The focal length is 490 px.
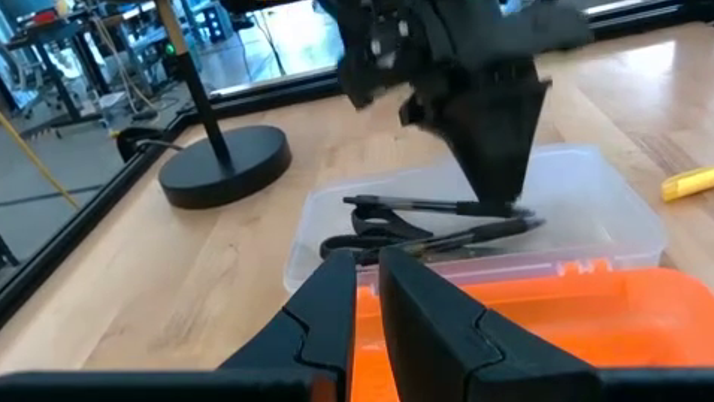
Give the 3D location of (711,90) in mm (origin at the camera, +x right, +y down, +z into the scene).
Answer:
(328, -103, 469)

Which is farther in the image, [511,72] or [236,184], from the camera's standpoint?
[236,184]

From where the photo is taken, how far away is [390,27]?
27.5cm

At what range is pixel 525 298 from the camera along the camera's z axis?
268mm

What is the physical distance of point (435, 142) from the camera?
50.7cm

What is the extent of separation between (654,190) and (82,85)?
447.4 cm

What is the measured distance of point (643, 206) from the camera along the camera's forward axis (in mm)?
343

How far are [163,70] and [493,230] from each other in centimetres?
454.4

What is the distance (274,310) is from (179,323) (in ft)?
0.241

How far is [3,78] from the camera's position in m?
4.029

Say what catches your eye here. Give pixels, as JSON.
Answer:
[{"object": "clear supply box", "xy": [590, 205]}]

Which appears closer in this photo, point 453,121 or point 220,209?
point 453,121

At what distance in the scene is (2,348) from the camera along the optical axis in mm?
369

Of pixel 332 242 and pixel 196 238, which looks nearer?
pixel 332 242

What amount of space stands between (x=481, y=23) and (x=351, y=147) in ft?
1.010

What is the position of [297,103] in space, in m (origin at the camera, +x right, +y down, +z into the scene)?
(-0.090, -0.147, 0.721)

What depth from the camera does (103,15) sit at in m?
3.543

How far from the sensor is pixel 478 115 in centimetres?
27.6
